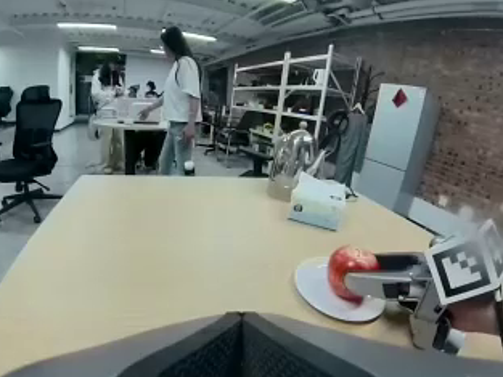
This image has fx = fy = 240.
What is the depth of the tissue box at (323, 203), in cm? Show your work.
Actual span ≈ 12.7 cm
Edge pixels: (291, 194), (342, 208)
Apparent span = sqrt((342 - 291)^2 + (208 - 194)^2) = 53 px
Depth = focal length * actual span / apparent span = 240 * 12.7 / 53 = 57.5 cm
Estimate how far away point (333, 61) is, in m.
3.010
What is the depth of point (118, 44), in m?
4.809
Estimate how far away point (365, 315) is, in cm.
29.8
